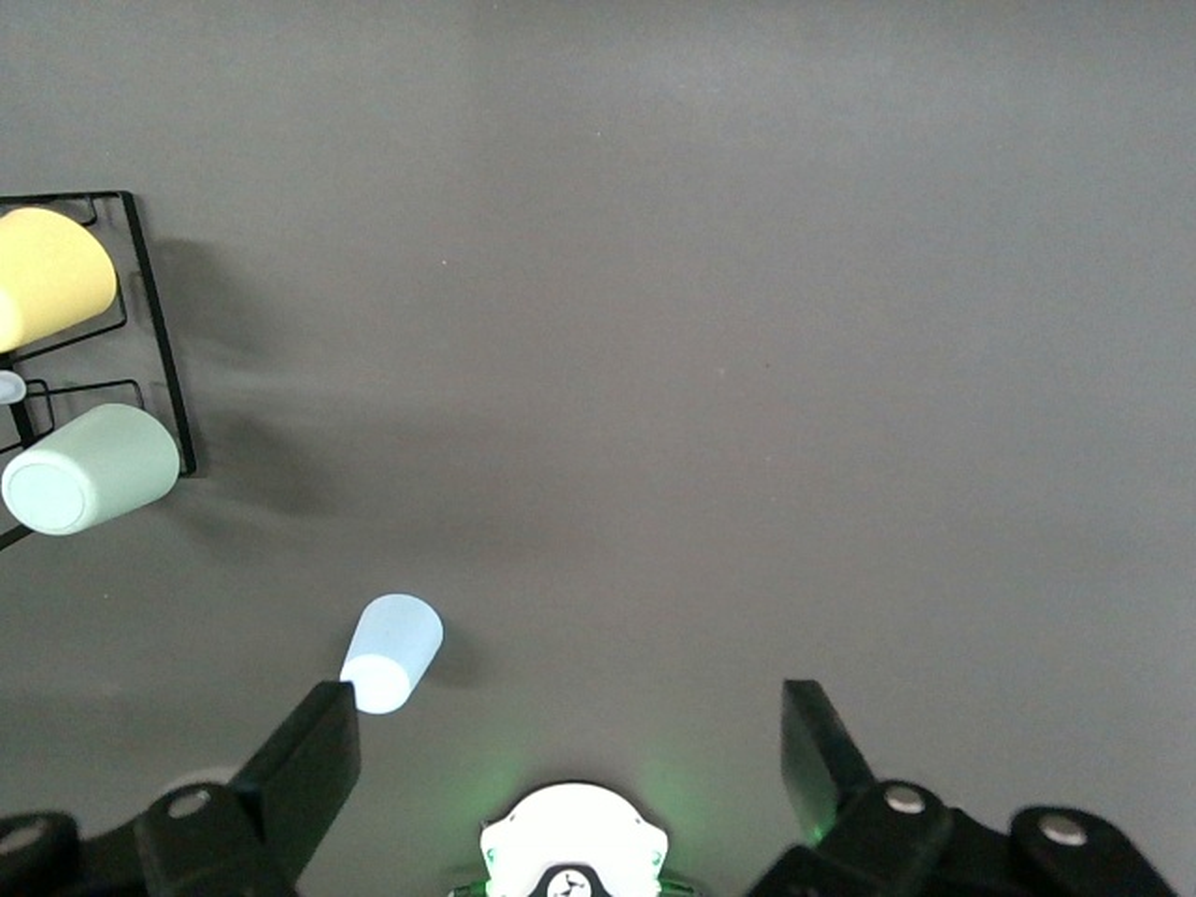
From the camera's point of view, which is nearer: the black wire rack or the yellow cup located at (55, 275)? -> The yellow cup
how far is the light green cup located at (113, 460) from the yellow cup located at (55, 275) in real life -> 12.0 cm
